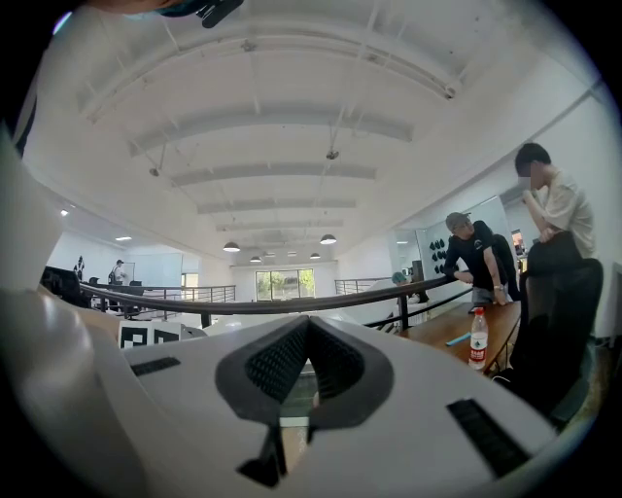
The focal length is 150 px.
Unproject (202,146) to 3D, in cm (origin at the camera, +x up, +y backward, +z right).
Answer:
(195.1, -213.3, -216.1)

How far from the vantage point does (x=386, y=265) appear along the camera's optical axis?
383.9 centimetres

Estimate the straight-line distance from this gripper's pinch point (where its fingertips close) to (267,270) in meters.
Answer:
7.027

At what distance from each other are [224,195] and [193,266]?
335.6 centimetres

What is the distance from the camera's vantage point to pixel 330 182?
3757 millimetres

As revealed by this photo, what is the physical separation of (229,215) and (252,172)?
2248mm

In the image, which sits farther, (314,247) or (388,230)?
(314,247)

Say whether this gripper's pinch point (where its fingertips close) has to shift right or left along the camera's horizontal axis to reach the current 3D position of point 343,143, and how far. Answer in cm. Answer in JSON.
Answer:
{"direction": "right", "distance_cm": 61.8}

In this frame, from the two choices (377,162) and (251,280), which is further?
(251,280)

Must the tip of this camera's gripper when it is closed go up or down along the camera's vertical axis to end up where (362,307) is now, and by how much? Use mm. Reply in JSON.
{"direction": "down", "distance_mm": 992}

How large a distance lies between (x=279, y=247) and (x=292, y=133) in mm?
5249

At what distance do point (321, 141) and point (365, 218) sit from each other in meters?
2.763

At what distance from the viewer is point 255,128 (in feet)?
6.321

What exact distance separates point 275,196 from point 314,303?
4042 mm

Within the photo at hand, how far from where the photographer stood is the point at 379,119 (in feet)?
6.232

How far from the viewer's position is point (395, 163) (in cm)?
280.1

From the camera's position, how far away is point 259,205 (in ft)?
14.713

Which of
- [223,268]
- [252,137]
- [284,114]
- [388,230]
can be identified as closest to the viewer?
[284,114]

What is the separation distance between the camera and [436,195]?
1916mm

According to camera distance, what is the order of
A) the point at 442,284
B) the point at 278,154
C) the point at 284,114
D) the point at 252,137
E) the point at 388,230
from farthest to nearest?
1. the point at 388,230
2. the point at 278,154
3. the point at 252,137
4. the point at 284,114
5. the point at 442,284

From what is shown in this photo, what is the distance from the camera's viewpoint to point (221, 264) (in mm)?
6037

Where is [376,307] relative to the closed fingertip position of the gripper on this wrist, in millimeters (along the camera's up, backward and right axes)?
(-1035, -2226, 1124)

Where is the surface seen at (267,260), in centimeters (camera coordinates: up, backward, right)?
(-68.3, -673.9, -213.5)

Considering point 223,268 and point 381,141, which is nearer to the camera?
point 381,141

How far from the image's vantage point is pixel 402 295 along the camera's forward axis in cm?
95.2

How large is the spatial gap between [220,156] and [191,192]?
1739 millimetres

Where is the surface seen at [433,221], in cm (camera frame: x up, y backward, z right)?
(69.2, -341.3, 342.1)
